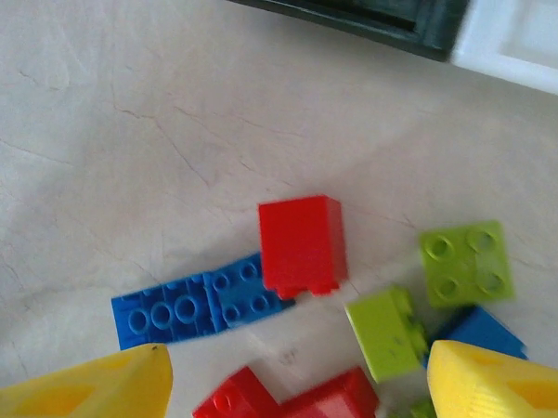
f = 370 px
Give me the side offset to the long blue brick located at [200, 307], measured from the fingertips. Close to 4.9 cm left.
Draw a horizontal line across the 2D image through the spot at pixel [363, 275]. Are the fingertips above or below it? The fingertips appear below the spot at pixel [363, 275] in the 2D image.
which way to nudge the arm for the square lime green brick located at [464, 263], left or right The answer is right.
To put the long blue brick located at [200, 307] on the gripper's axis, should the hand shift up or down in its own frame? For pointing at the long blue brick located at [200, 307], the required vertical shift in the gripper's own frame is down.
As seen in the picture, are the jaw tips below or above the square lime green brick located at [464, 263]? In the picture, the jaw tips are below the square lime green brick located at [464, 263].
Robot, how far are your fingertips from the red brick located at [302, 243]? approx 6.9 cm
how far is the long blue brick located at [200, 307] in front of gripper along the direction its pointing The long blue brick located at [200, 307] is 7.9 cm ahead.
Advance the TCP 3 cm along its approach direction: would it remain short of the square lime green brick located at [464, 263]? Yes.
